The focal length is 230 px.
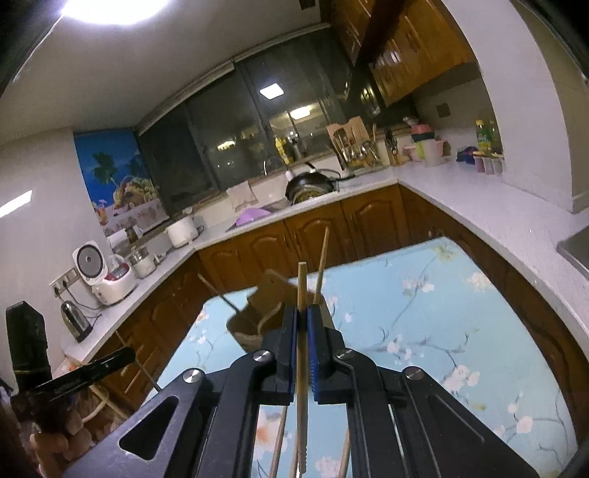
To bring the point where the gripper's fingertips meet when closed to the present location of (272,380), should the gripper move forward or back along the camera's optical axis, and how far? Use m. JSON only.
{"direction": "back", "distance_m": 0.062}

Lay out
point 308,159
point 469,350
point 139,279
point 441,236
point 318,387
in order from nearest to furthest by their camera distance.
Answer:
1. point 318,387
2. point 469,350
3. point 441,236
4. point 139,279
5. point 308,159

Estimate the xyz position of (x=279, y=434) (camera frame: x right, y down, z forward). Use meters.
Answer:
(-0.028, 0.266, 0.247)

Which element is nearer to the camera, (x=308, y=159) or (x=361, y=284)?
(x=361, y=284)

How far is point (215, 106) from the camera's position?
68.70 inches

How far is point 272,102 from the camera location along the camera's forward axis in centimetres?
172.3

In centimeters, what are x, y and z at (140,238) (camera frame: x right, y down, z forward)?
(-133.1, -10.7, 156.1)

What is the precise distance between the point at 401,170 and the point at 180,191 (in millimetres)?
2064

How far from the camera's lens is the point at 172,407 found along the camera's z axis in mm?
48

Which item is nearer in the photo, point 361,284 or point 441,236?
point 361,284

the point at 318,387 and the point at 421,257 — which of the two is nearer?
the point at 318,387

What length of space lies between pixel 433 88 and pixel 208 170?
6.864 feet

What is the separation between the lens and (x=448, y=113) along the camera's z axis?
1.066 metres

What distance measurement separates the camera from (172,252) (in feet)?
5.532

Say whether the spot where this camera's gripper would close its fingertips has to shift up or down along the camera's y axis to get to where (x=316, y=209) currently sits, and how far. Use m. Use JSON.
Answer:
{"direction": "up", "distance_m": 0.278}

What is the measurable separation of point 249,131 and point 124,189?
51.65 inches

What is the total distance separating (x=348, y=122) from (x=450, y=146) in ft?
2.581

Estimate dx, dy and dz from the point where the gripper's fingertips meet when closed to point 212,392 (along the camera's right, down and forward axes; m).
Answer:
(-0.029, 0.009, -0.071)

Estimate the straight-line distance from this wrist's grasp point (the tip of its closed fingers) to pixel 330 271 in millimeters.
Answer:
490

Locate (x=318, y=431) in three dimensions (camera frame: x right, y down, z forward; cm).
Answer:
(2.8, 24.8, 23.8)

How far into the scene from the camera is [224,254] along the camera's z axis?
1485 mm

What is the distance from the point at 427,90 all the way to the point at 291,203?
139.0cm

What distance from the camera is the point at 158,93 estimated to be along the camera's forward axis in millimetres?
1450

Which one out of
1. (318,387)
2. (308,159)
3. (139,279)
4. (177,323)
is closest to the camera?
(318,387)

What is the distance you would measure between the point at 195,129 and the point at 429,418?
2.439 metres

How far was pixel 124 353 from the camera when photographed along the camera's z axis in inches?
6.62

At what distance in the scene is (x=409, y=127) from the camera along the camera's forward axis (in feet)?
4.984
